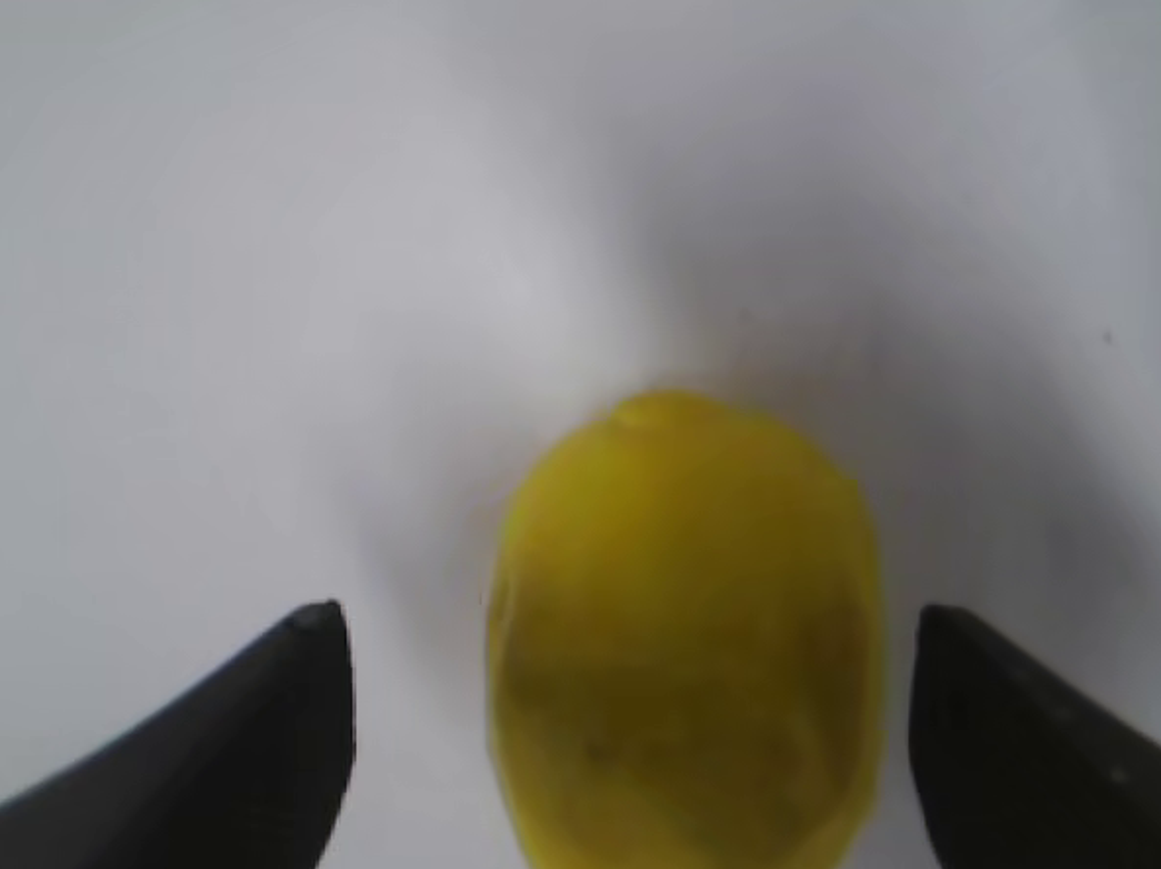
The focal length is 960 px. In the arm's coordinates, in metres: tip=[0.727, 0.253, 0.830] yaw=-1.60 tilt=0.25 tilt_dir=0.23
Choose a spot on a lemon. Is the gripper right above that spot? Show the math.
Lemon: at (682, 654)
Where the gripper would land: (630, 680)
Gap right in the picture ≈ 0.006 m
Gap up in the picture ≈ 0.007 m
Picture right, in the arm's axes = (cos(yaw), sin(yaw)) = (cos(-1.60), sin(-1.60)) = (-0.029, -1.000)
Picture up, in the arm's axes = (-sin(yaw), cos(yaw)) = (1.000, -0.029)
Move = gap right * picture right + gap up * picture up = 0.006 * (-0.029, -1.000) + 0.007 * (1.000, -0.029) = (0.007, -0.006) m
Goal = tip + move = (0.727, 0.253) + (0.007, -0.006) = (0.734, 0.247) m
Length of the move = sqrt(0.007^2 + (-0.006)^2) = 0.009 m
Lined up (within 0.02 m)? 0.009 < 0.02, so yes
